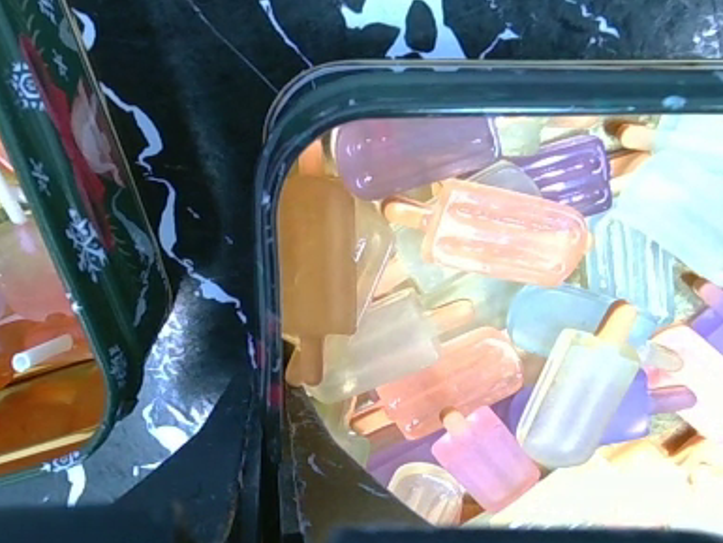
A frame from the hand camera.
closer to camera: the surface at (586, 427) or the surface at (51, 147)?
surface at (51, 147)
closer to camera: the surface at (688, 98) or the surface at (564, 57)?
surface at (688, 98)
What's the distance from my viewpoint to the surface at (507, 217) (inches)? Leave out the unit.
5.2
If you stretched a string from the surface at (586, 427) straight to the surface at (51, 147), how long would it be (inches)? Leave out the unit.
4.4
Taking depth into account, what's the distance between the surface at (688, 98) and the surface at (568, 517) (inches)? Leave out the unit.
3.4
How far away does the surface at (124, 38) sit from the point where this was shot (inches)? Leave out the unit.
5.6
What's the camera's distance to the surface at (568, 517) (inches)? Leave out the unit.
6.2
